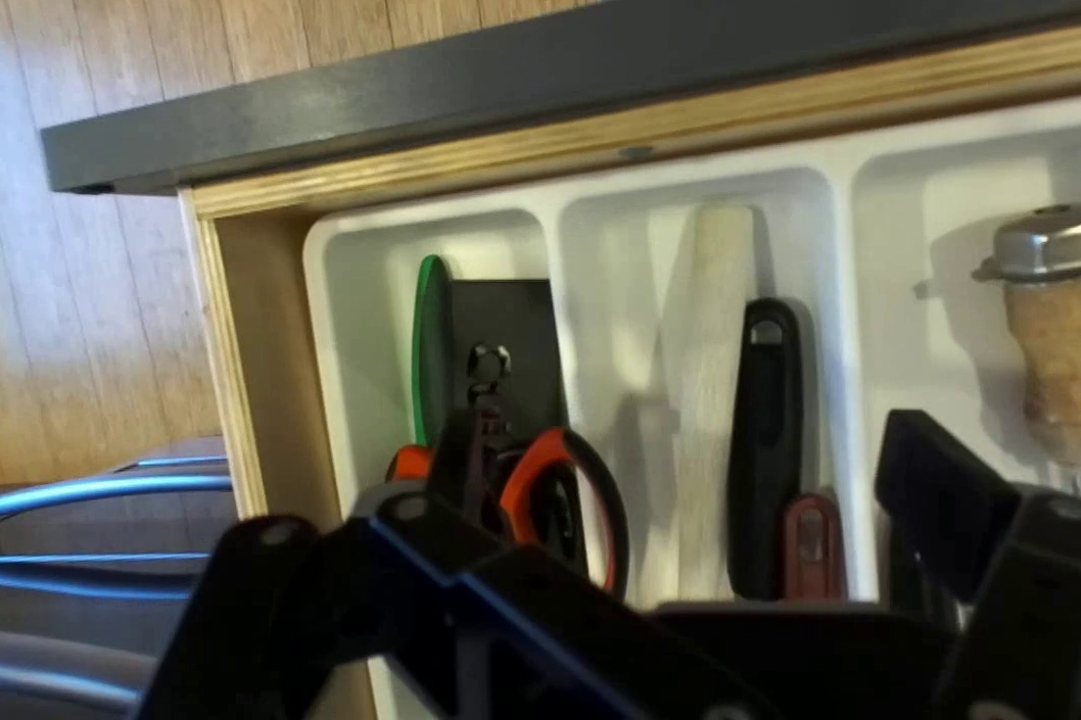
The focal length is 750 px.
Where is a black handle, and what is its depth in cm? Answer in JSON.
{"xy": [763, 473], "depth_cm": 25.6}
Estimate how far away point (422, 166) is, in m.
0.224
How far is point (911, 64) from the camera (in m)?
0.185
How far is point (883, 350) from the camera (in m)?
0.268
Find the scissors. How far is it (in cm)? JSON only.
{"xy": [505, 478], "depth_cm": 28.2}
